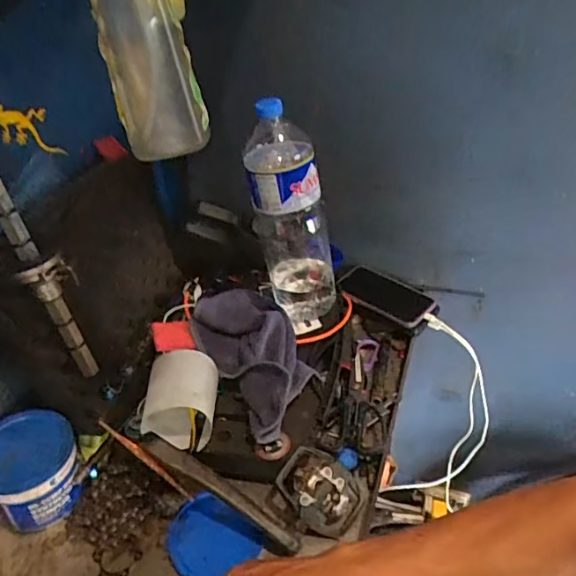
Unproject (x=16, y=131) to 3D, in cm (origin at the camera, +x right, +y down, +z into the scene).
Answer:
(-30.2, -17.4, 59.3)

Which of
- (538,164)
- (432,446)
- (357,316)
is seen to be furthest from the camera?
(432,446)

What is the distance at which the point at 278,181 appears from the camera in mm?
660

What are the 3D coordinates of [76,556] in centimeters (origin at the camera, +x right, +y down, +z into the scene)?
(-23.0, 29.2, 58.1)

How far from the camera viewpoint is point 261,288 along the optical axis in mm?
857

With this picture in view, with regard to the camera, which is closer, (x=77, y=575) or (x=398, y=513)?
(x=77, y=575)

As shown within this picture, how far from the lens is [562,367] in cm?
90.3

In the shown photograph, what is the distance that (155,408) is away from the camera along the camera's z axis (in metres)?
0.602

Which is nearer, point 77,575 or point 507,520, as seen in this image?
point 507,520

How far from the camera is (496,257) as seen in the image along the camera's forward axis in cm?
88.7

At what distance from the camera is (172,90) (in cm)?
37.2

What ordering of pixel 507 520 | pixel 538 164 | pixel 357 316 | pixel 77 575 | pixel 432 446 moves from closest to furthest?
pixel 507 520
pixel 77 575
pixel 538 164
pixel 357 316
pixel 432 446

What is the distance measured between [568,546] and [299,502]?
26.9 centimetres

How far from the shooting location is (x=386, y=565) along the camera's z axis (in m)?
0.394

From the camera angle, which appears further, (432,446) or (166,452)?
(432,446)

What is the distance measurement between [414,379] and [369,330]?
270mm

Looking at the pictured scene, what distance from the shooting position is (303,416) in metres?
0.641

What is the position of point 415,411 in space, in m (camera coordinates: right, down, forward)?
(0.258, 0.251, 1.083)

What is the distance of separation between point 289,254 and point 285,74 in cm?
29.7

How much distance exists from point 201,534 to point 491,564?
12.98 inches

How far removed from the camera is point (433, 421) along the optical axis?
3.576ft

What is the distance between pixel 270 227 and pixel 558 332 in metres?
0.523

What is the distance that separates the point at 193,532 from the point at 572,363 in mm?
672
